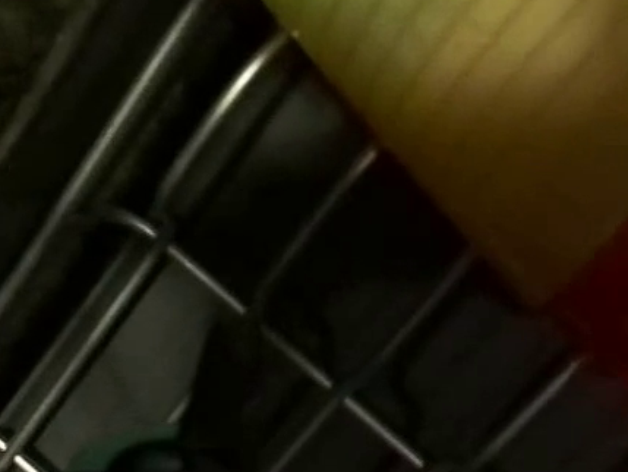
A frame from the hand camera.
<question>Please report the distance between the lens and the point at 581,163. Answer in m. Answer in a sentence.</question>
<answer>From the lens, the point at 581,163 is about 0.177 m away.</answer>
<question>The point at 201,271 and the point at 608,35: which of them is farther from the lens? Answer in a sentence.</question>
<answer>Checking the point at 201,271 against the point at 608,35, the farther from the camera turns out to be the point at 201,271.</answer>
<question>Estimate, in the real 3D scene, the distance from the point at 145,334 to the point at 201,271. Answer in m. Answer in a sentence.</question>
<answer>The point at 201,271 lies at a distance from the point at 145,334 of about 0.028 m.</answer>
